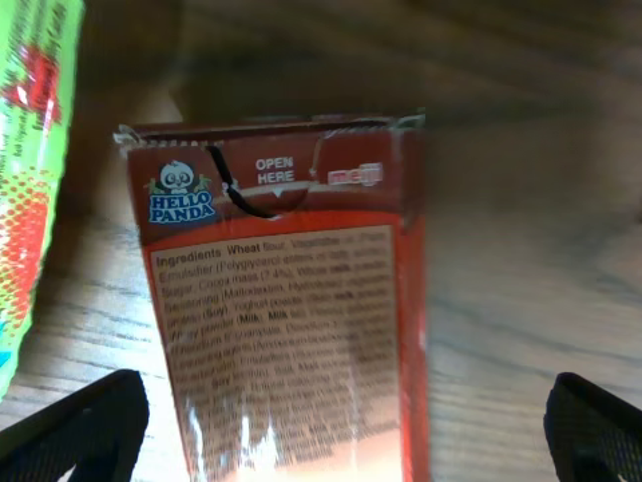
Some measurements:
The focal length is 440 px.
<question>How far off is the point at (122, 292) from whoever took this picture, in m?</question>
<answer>About 0.142 m.</answer>
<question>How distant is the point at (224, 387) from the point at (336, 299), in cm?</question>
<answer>roughly 3.2 cm</answer>
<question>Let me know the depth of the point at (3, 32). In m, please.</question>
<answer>0.090 m, roughly.</answer>
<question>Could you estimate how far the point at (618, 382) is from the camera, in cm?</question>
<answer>About 14.8 cm.</answer>
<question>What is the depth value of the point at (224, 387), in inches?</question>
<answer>Its depth is about 3.8 in.</answer>
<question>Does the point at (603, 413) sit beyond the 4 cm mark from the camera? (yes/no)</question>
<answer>yes</answer>
